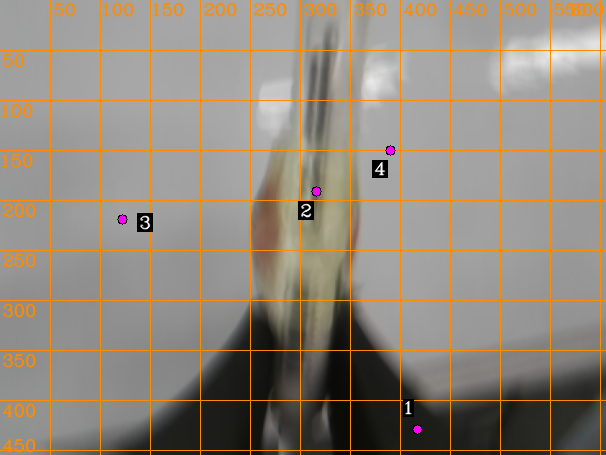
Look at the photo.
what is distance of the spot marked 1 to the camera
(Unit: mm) 68 millimeters, roughly.
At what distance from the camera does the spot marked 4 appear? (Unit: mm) It's 232 millimeters away.
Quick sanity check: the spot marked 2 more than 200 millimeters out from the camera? no
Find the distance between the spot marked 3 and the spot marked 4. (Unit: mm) That's roughly 131 millimeters.
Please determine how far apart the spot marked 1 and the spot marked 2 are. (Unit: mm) approx 47 millimeters
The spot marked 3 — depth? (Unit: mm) Its depth is about 213 millimeters.
